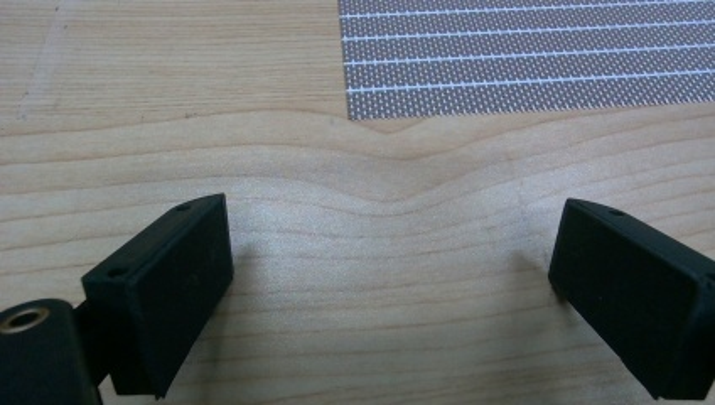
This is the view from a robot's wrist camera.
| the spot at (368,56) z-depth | 13.6 centimeters |
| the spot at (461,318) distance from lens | 9.9 centimeters |
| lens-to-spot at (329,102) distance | 12.8 centimeters |
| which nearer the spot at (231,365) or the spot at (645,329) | The spot at (645,329) |
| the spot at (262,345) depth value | 9.6 centimeters |
